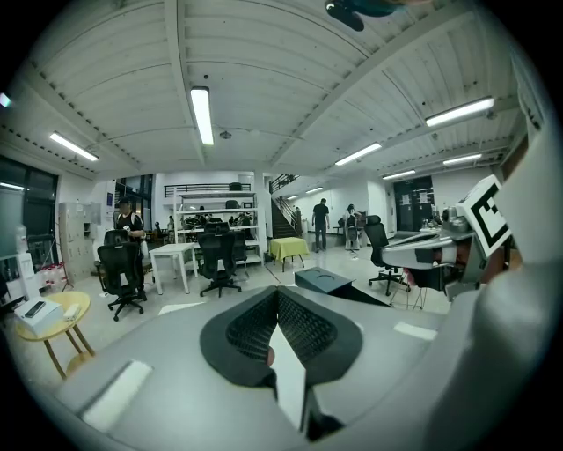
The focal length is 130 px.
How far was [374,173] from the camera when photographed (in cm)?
425.1

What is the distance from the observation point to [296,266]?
304.9 cm

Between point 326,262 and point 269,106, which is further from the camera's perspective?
point 326,262

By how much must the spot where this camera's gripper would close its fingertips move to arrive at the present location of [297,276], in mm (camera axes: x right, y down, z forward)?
(93, 215, 524)

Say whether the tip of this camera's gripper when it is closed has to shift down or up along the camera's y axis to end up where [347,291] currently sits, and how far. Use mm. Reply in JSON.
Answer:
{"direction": "down", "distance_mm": 241}

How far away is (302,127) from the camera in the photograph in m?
2.11

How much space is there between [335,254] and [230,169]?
394.9 centimetres

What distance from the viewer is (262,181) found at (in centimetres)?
376.8

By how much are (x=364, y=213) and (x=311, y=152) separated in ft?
9.54

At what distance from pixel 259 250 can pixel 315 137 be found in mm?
3107

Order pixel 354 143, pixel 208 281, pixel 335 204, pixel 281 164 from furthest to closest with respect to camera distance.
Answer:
1. pixel 335 204
2. pixel 281 164
3. pixel 354 143
4. pixel 208 281

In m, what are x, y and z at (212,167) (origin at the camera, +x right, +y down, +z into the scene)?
(-1.790, -1.511, 3.288)

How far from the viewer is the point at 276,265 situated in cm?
317.9

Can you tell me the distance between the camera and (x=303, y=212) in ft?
23.53

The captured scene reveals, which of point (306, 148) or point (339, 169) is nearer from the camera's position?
point (306, 148)

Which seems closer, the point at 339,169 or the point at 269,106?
the point at 269,106

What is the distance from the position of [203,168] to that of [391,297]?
4772mm

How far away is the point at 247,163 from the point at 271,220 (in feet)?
9.45

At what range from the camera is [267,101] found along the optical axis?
5.118 feet

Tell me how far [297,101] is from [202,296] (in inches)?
131.29

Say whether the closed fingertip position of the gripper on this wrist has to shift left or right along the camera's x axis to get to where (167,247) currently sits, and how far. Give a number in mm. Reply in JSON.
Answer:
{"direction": "left", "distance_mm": 1989}

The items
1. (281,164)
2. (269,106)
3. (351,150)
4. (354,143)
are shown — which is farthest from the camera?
(281,164)

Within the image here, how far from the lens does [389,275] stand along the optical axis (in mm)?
1619

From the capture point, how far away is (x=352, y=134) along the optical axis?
7.614 feet

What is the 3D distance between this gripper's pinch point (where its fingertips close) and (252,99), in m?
2.33

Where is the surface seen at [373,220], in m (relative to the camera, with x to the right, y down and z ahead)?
(1.633, -0.035, 1.976)

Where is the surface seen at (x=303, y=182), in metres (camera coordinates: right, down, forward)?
(1.137, -1.787, 5.733)
